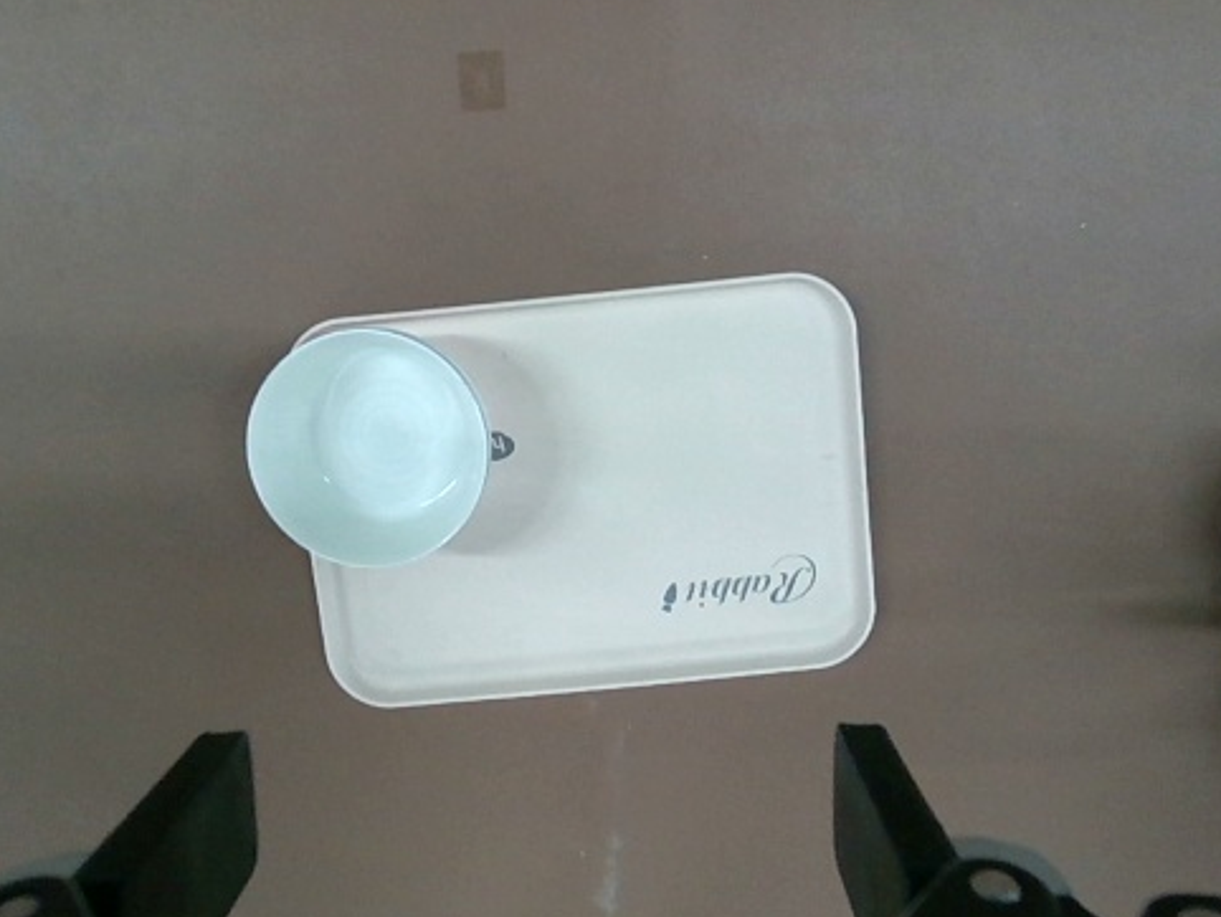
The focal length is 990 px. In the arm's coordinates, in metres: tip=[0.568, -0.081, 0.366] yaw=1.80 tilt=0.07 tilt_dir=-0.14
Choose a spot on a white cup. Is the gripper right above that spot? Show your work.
White cup: at (368, 434)
Spot straight below the gripper: (610, 382)
Offset right in the picture ≈ -0.128 m
Offset up in the picture ≈ -0.022 m
Picture right, in the arm's axes = (cos(yaw), sin(yaw)) = (cos(1.80), sin(1.80)) = (-0.227, 0.974)
Picture up, in the arm's axes = (-sin(yaw), cos(yaw)) = (-0.974, -0.227)
Move = offset right * picture right + offset up * picture up = -0.128 * (-0.227, 0.974) + (-0.022) * (-0.974, -0.227) = (0.050, -0.120) m
New position = tip + move = (0.568, -0.081) + (0.050, -0.120) = (0.618, -0.201) m
Distance to move = sqrt(0.050^2 + (-0.120)^2) = 0.130 m
Lined up (within 0.02 m)? 0.130 >= 0.02, so no
